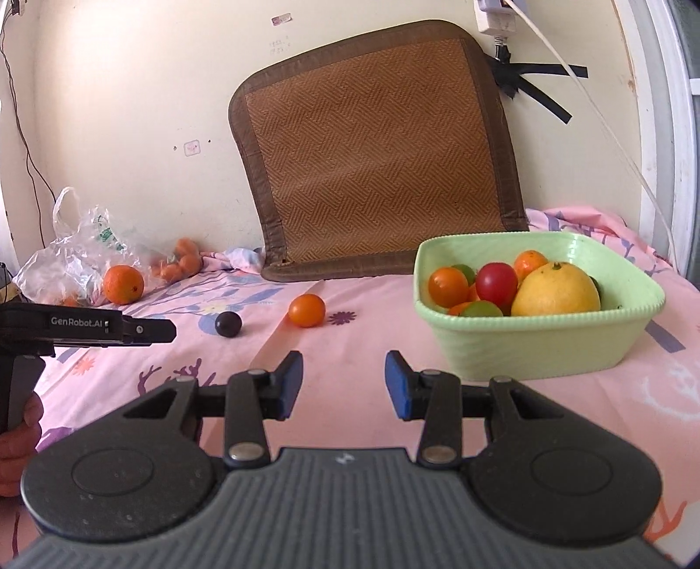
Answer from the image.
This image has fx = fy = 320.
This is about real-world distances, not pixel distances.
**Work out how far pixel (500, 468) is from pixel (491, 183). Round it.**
about 41cm

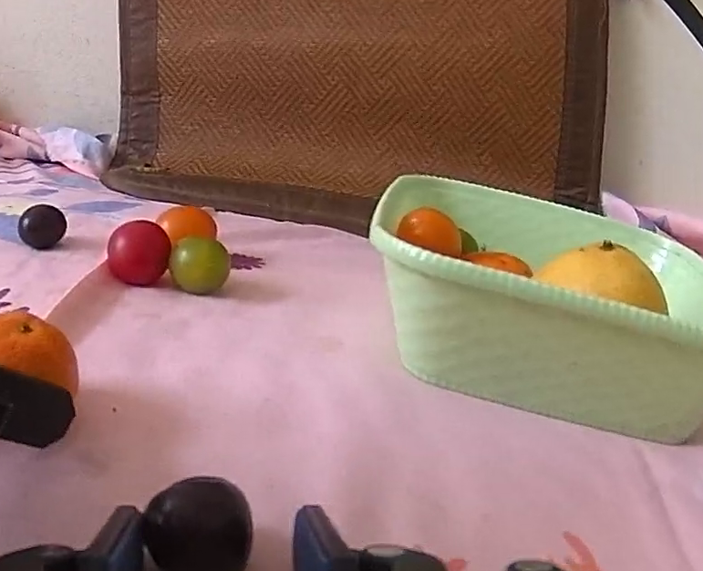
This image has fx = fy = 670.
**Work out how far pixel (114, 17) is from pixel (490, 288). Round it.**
about 45cm

